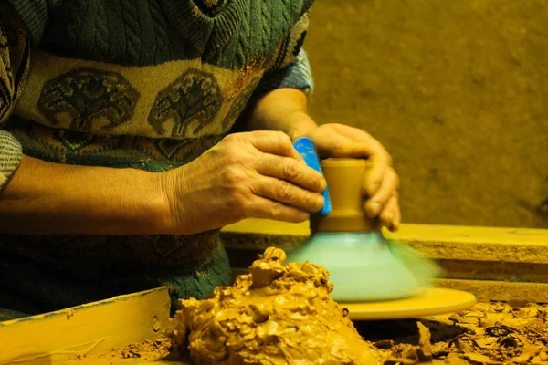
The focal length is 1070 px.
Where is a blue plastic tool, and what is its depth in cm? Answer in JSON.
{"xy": [314, 164], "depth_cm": 98.0}
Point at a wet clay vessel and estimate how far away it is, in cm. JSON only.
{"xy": [359, 245], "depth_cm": 97.9}
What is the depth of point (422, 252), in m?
1.19
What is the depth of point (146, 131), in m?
1.02
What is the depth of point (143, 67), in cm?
97.9
